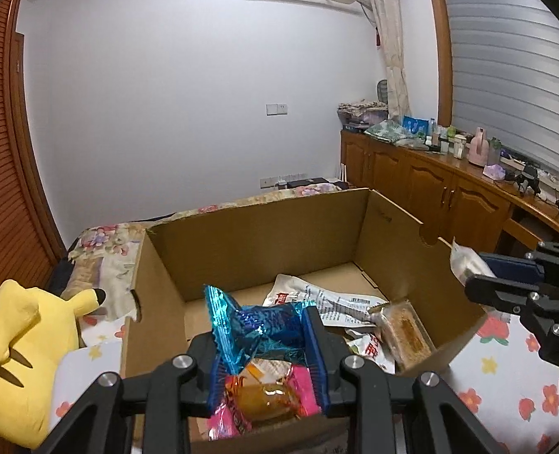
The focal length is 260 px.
The distance from the camera to the surface at 72,370 is 8.0 inches.
Given the white printed wrapper at 325,300 and the pink-and-orange pack at 267,395, the farther one from the lens is the white printed wrapper.
The estimated depth of the cardboard box at 255,237 from the camera is 12.5 inches.
The camera depth at the blue foil packet at 255,329 is 3.9 inches.
The pink-and-orange pack at 267,395 and the cardboard box at 255,237 sit about 7.4 inches from each other.
Of the surface at 394,76 and the surface at 301,147, the more remote from the camera is the surface at 301,147.
